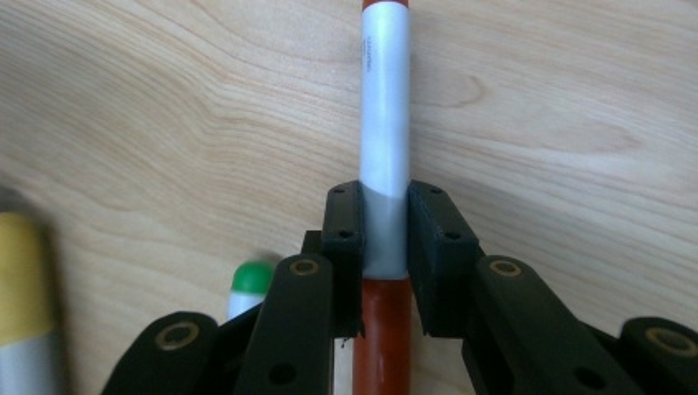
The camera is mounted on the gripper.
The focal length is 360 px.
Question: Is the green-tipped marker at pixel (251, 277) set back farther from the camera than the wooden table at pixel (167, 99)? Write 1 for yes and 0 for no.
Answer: 0

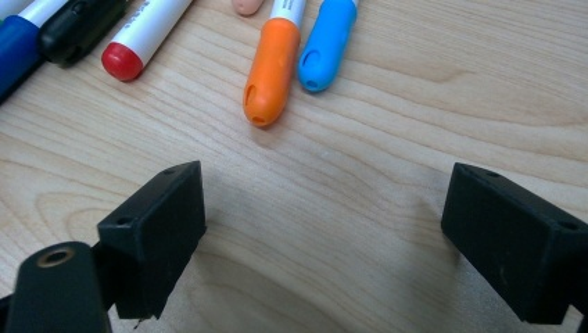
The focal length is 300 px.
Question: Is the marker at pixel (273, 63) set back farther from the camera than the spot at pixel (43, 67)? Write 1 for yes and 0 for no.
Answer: 0

